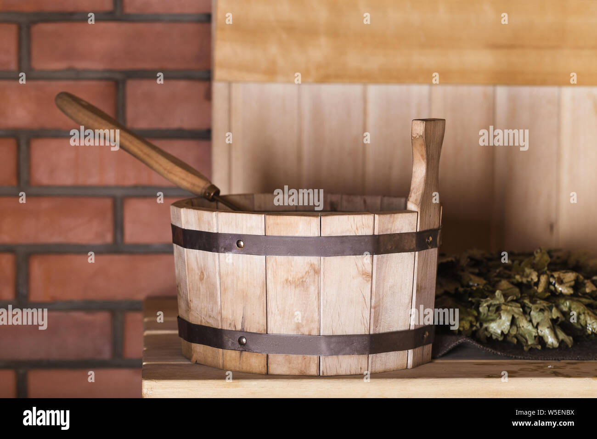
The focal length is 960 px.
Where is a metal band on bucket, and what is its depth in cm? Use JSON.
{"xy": [307, 243], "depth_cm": 102.0}
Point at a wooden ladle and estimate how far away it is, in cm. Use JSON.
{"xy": [141, 149], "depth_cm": 117.8}
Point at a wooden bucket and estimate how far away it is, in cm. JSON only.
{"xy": [312, 276], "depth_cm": 102.5}
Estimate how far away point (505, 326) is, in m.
1.132
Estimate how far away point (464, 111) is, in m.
1.443
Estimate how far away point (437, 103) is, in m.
1.440
